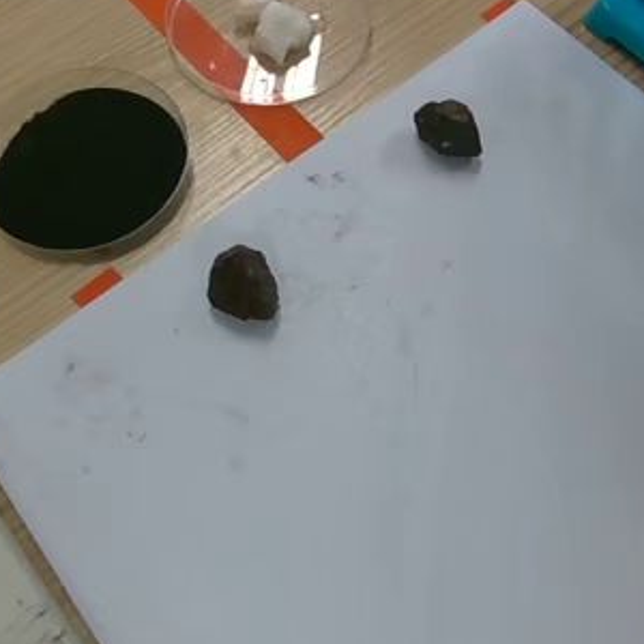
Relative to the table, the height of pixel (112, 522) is 0.0 cm.
